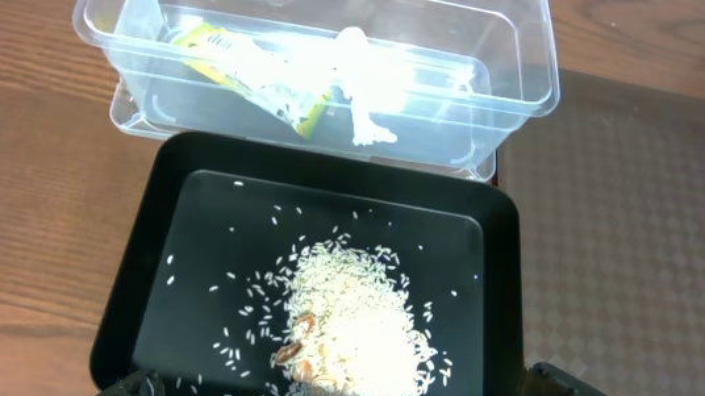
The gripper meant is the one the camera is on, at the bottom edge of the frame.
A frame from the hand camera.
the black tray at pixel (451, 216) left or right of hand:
right
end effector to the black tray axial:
258mm
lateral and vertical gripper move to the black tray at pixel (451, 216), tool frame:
93mm to the right, 69mm down
